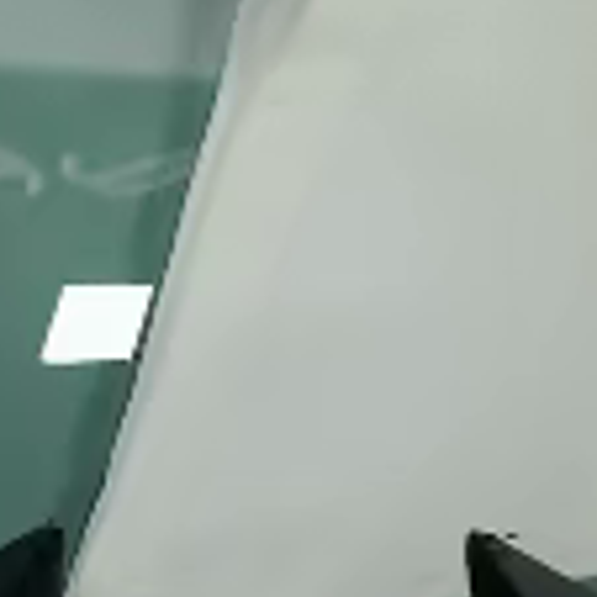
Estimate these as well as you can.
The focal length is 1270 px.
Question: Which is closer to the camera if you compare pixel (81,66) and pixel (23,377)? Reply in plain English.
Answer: Of pixel (23,377) and pixel (81,66), the one nearer the lens is pixel (81,66).

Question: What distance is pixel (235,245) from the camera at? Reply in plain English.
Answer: Seen from the camera, pixel (235,245) lies at a depth of 9.7 inches.

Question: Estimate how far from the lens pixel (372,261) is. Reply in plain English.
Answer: In this image, the depth of pixel (372,261) is roughly 10.5 inches.

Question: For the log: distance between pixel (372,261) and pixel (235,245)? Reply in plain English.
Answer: The distance of pixel (372,261) from pixel (235,245) is about 1.4 inches.

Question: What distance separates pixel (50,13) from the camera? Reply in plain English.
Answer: Relative to the camera, pixel (50,13) sits at a depth of 7.9 inches.

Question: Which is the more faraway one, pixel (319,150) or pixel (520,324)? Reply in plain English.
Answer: Of pixel (319,150) and pixel (520,324), the more distant from the viewpoint is pixel (520,324).

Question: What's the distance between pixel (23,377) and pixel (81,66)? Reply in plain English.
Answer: A straight line from pixel (23,377) to pixel (81,66) would be 2.5 inches long.

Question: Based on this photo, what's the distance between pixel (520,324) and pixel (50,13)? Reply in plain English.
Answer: The estimated distance from pixel (50,13) to pixel (520,324) is 5.8 inches.

